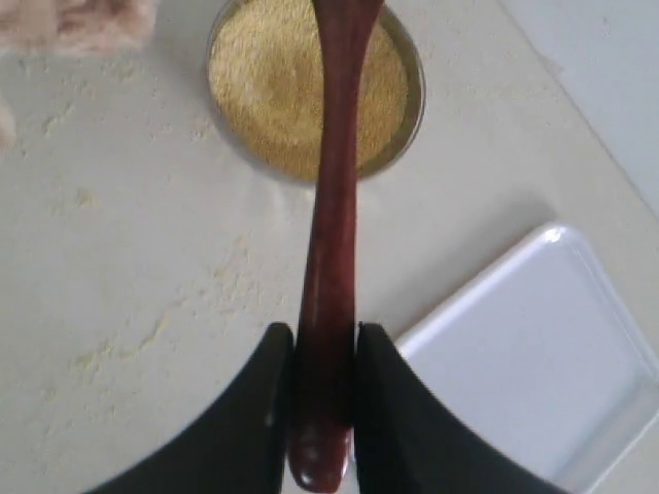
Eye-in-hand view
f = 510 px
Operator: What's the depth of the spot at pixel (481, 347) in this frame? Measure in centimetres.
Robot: 39.4
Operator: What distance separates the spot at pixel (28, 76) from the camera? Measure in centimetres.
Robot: 30.7
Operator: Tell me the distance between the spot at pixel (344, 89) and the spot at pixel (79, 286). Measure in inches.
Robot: 9.9
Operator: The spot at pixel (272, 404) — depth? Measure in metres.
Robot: 0.081
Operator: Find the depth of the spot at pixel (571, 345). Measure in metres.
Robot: 0.422
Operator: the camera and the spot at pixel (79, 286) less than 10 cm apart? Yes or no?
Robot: No.
